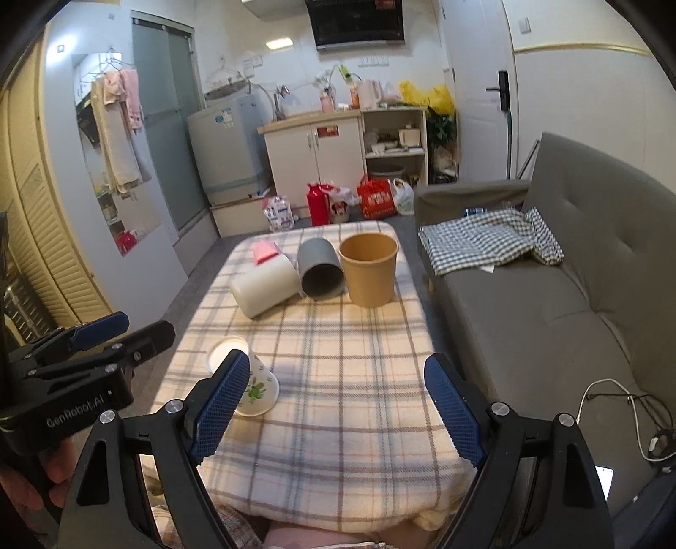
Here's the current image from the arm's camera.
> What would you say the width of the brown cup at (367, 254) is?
73 mm
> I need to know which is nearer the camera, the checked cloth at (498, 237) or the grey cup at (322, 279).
the grey cup
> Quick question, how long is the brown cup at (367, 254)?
118 mm
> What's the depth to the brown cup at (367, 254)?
414 mm
